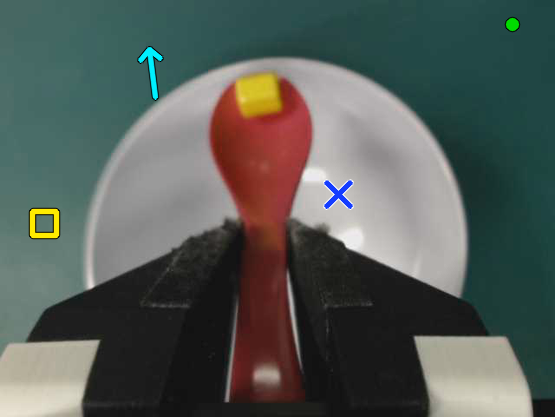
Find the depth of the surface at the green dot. about 306 millimetres
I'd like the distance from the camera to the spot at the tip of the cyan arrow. about 332 millimetres
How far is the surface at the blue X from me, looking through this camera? about 280 millimetres
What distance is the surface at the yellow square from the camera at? about 318 millimetres
